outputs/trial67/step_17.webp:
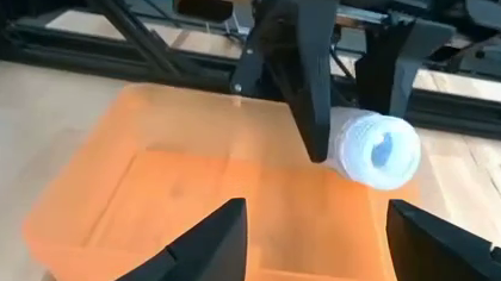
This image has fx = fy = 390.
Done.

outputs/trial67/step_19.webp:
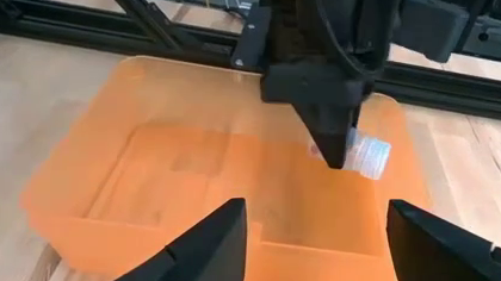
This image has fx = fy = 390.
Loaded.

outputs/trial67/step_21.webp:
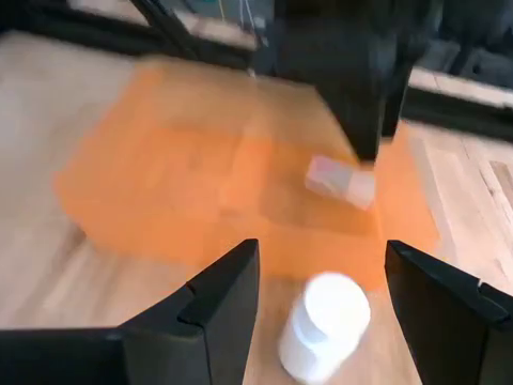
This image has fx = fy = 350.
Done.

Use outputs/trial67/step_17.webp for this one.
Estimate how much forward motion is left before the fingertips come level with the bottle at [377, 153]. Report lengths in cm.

6 cm

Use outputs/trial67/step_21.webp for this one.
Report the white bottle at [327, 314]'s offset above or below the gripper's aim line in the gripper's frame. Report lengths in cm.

down by 7 cm

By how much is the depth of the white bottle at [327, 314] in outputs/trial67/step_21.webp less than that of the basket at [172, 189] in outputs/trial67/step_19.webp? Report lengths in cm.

14 cm

